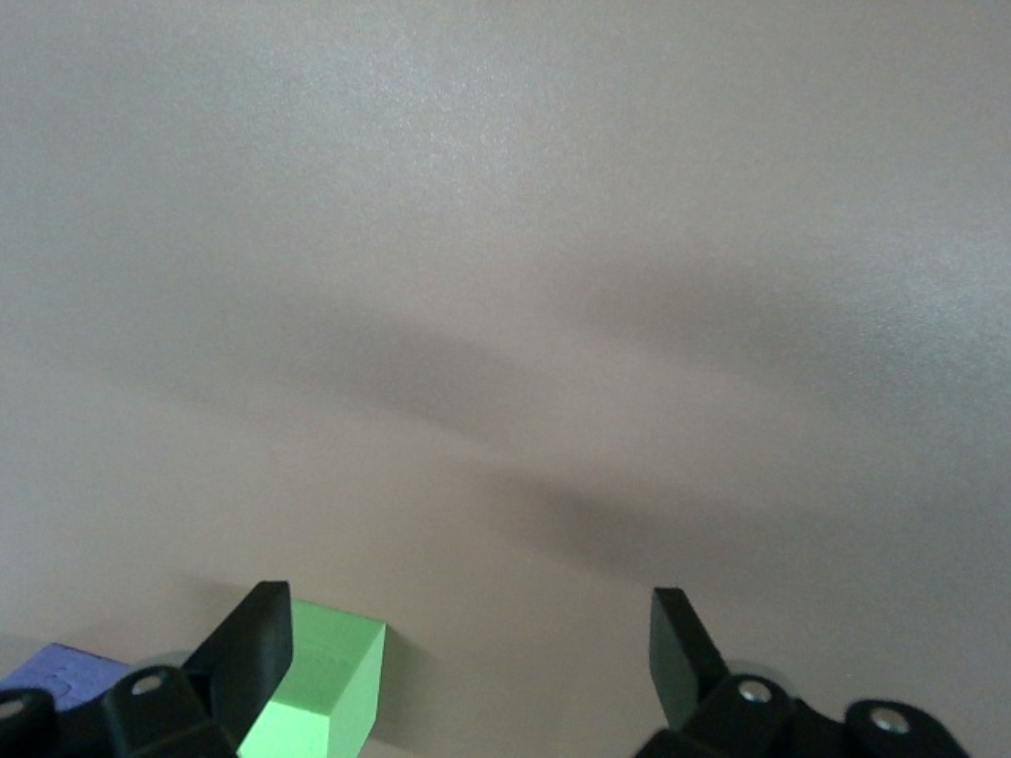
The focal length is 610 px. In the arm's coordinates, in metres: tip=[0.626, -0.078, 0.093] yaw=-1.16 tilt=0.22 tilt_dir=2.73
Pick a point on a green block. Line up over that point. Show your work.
Green block: at (321, 711)
Spot straight below the gripper: (523, 478)
Error right in the picture ≈ -0.075 m
Error up in the picture ≈ -0.081 m
Picture right, in the arm's axes = (cos(yaw), sin(yaw)) = (cos(-1.16), sin(-1.16)) = (0.399, -0.917)
Picture up, in the arm's axes = (-sin(yaw), cos(yaw)) = (0.917, 0.399)
Move = error right × picture right + error up × picture up = -0.075 × (0.399, -0.917) + (-0.081) × (0.917, 0.399) = (-0.104, 0.036) m
Goal = tip + move = (0.626, -0.078) + (-0.104, 0.036) = (0.522, -0.042) m
Length of the move = √((-0.104)² + 0.036²) = 0.110 m
Lined up already (within 0.02 m)? 0.110 ≥ 0.02, so no
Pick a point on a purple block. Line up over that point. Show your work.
Purple block: at (75, 675)
Spot straight below the gripper: (523, 478)
Error right in the picture ≈ -0.242 m
Error up in the picture ≈ -0.120 m
Picture right, in the arm's axes = (cos(yaw), sin(yaw)) = (cos(-1.16), sin(-1.16)) = (0.399, -0.917)
Picture up, in the arm's axes = (-sin(yaw), cos(yaw)) = (0.917, 0.399)
Move = error right × picture right + error up × picture up = -0.242 × (0.399, -0.917) + (-0.120) × (0.917, 0.399) = (-0.207, 0.174) m
Goal = tip + move = (0.626, -0.078) + (-0.207, 0.174) = (0.419, 0.096) m
Length of the move = √((-0.207)² + 0.174²) = 0.270 m
Lined up already (within 0.02 m)? 0.270 ≥ 0.02, so no
